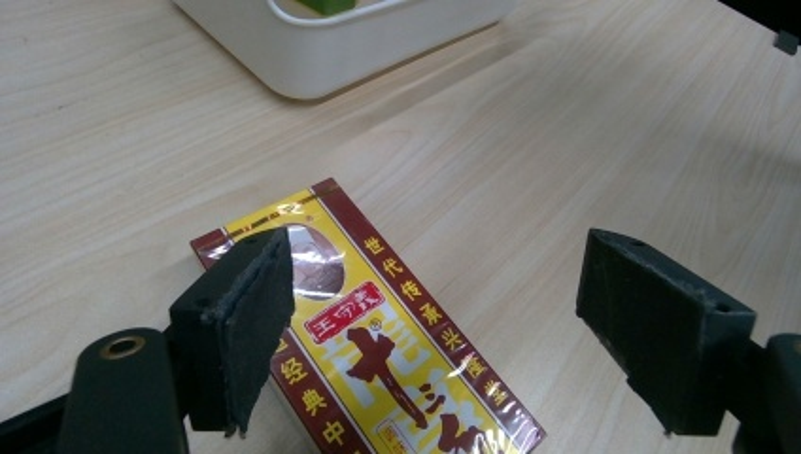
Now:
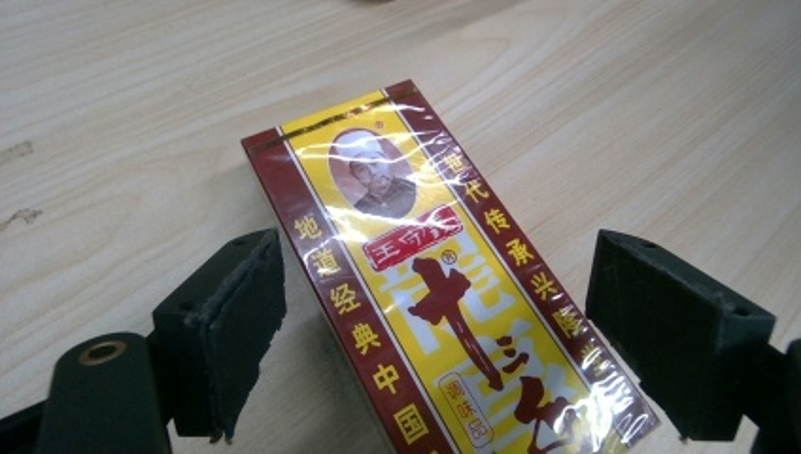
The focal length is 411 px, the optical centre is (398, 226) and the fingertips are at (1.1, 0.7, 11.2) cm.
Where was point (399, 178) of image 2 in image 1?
[329, 263]
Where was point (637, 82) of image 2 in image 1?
[513, 159]
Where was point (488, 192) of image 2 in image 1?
[402, 267]
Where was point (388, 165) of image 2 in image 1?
[319, 253]
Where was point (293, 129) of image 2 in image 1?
[236, 228]
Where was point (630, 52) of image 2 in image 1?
[506, 135]
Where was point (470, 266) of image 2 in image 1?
[393, 330]
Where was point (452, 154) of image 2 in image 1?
[371, 237]
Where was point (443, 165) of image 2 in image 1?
[364, 248]
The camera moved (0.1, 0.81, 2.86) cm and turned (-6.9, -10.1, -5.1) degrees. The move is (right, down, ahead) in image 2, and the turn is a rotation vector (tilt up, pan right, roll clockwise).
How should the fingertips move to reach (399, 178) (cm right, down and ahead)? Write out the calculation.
Same point in image 1: (329, 263)
Lens distortion: small
With the camera's turn undone = (329, 263) rotated by (6.9, 10.1, 5.1) degrees = (401, 210)
Shift in y = 210 - 178 = 32 px
Pixels from centre = 210 - 226 = -16 px
Depth = (focal length * move down - pixels from centre * move ahead) / shift = (411 * 0.81 - (-16) * 2.86) / 32 = (332.91 - (-45.76)) / 32 = 378.67 / 32 = 11.8 cm
Right of the camera = (x - centre x) * depth / focal length = (399 - 398) * 11.8 / 411 = 0.0 cm
Down from the camera = (y - centre y) * depth / focal length = (178 - 226) * 11.8 / 411 = -1.4 cm
Offset = (right, down, depth) - fingertips = (0.0, -1.4, 11.8) - (1.1, 0.7, 11.2) = (-1.1, -2.1, 0.6) cm
Between the fingers? maybe
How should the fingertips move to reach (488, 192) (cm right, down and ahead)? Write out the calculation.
Same point in image 1: (402, 267)
Lens distortion: small
With the camera's turn undone = (402, 267) rotated by (6.9, 10.1, 5.1) degrees = (474, 221)
Shift in y = 221 - 192 = 29 px
Pixels from centre = 221 - 226 = -5 px
Depth = (focal length * move down - pixels from centre * move ahead) / shift = (411 * 0.81 - (-5) * 2.86) / 29 = (332.91 - (-14.3)) / 29 = 347.21 / 29 = 12.0 cm
Right of the camera = (x - centre x) * depth / focal length = (488 - 398) * 12.0 / 411 = 2.6 cm
Down from the camera = (y - centre y) * depth / focal length = (192 - 226) * 12.0 / 411 = -1.0 cm
Offset = (right, down, depth) - fingertips = (2.6, -1.0, 12.0) - (1.1, 0.7, 11.2) = (1.5, -1.7, 0.8) cm
Between the fingers? maybe
